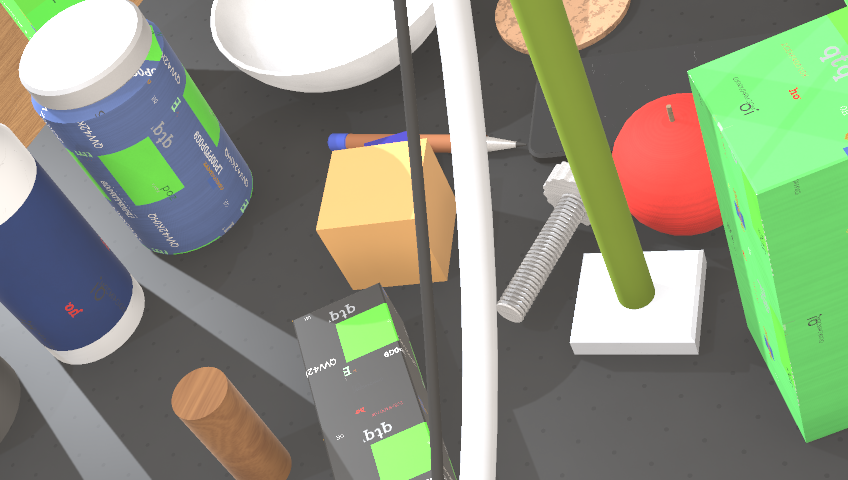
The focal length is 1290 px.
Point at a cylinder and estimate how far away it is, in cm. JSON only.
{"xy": [229, 426], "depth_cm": 61.4}
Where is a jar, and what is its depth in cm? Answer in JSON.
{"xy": [136, 124], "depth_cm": 70.0}
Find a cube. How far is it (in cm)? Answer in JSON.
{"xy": [384, 215], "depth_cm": 67.4}
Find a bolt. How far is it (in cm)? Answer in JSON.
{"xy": [545, 244], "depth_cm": 66.7}
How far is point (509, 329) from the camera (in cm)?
67.4
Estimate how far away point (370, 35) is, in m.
0.849
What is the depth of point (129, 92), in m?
0.689
